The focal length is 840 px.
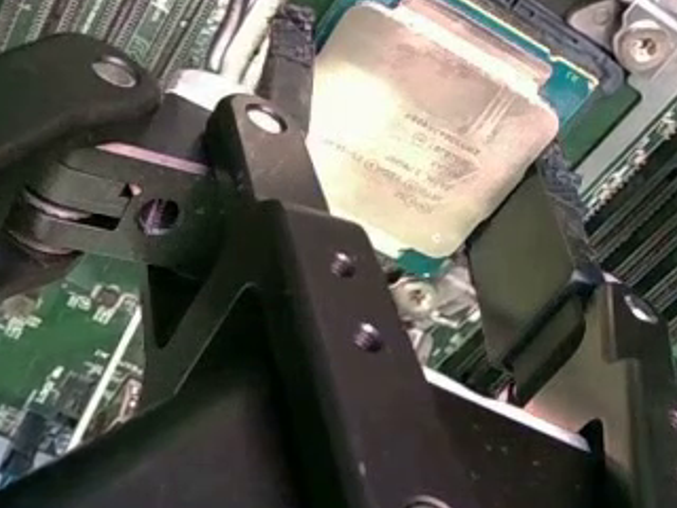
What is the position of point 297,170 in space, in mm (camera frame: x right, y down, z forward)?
(-5, -10, 104)

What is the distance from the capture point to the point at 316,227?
8.8cm

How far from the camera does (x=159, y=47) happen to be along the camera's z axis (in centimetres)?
15.2

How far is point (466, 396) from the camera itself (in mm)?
95

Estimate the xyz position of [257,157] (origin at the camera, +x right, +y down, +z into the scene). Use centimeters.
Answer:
(-1.0, -1.2, 10.1)

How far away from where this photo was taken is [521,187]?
0.150 meters

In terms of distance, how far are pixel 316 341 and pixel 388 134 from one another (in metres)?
0.076

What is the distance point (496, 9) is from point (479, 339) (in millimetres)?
83

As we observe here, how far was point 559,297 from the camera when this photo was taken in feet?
0.426

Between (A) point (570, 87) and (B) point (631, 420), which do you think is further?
(A) point (570, 87)

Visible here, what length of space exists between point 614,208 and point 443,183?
0.142ft

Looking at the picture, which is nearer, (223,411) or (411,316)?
(223,411)

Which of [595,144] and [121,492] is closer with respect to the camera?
[121,492]

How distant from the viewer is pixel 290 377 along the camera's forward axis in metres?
0.075

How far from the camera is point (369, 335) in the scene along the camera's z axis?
0.080 metres

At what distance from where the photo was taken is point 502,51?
0.464 ft

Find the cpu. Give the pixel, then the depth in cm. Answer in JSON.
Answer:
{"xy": [422, 142], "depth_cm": 14.5}
